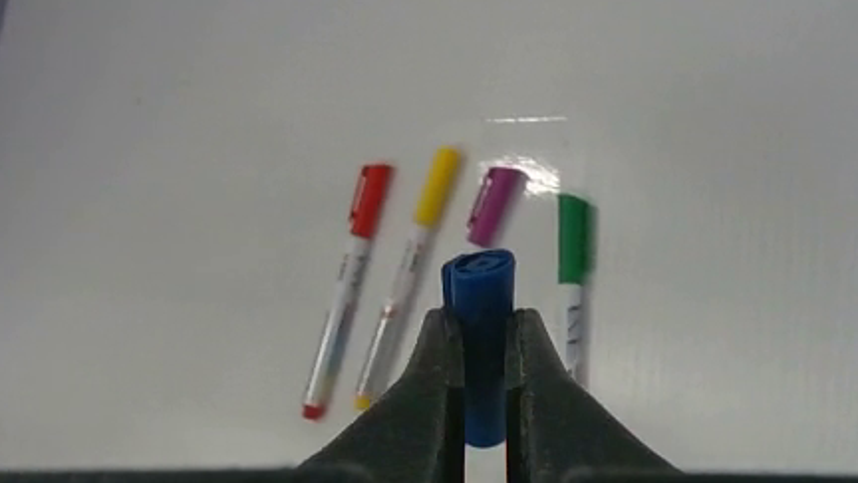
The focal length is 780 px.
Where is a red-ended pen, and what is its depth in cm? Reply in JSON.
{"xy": [376, 173], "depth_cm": 42.2}
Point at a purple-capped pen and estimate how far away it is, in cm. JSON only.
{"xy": [501, 187], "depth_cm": 37.9}
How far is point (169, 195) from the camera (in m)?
0.524
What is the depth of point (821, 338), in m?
0.299
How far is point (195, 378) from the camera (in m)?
0.476
